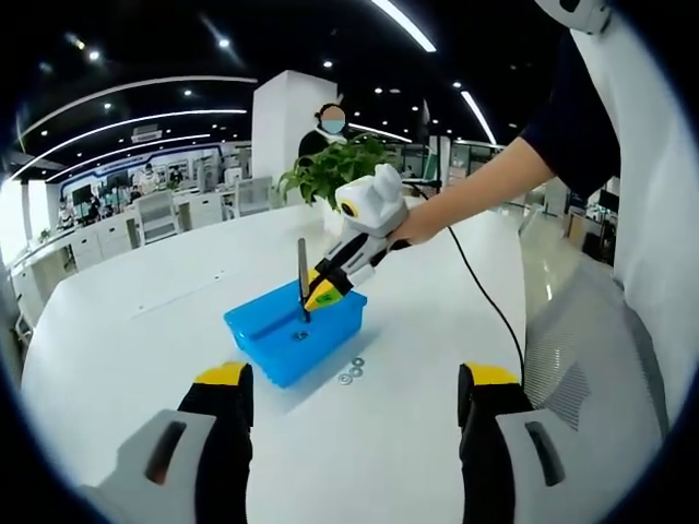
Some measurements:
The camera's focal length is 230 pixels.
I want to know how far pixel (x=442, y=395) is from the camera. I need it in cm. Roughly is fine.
Approx. 22 cm

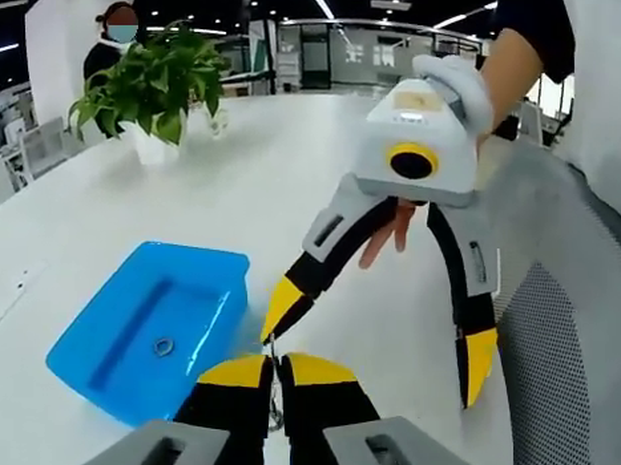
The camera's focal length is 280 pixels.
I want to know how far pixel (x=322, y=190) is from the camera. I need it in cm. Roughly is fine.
Approx. 47 cm

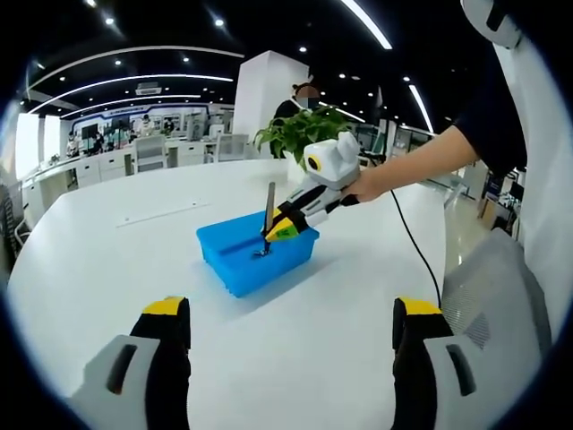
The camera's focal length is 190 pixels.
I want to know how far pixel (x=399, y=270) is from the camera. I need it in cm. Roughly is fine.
Approx. 31 cm

